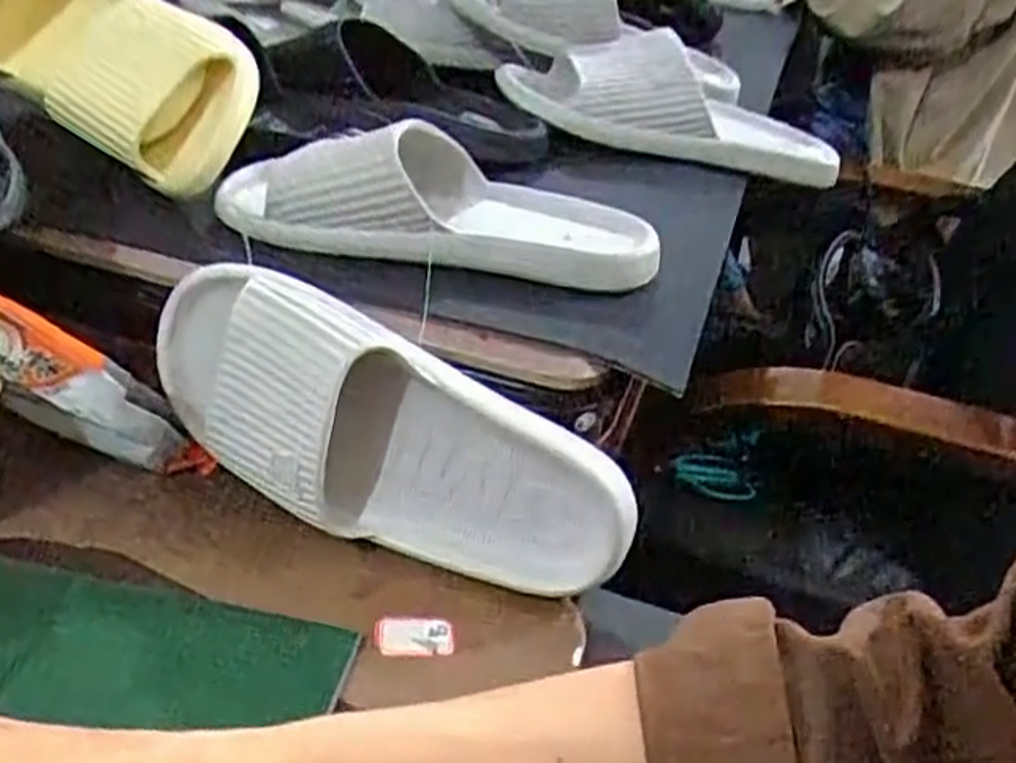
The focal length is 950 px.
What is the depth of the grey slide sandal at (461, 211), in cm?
55.7
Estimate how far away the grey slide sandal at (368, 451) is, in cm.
48.0
